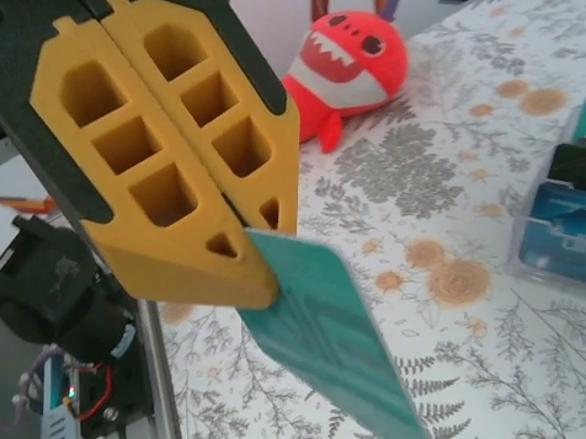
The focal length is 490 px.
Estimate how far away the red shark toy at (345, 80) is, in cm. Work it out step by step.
True span ≈ 10.5 cm
Edges: (308, 35), (370, 110)
Span in the image = sqrt((370 - 308)^2 + (110 - 35)^2) = 97 px
Depth = focal length * true span / span in the image = 490 * 10.5 / 97 = 53.0 cm
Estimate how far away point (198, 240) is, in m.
0.097
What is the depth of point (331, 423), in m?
0.352
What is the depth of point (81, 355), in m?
0.446
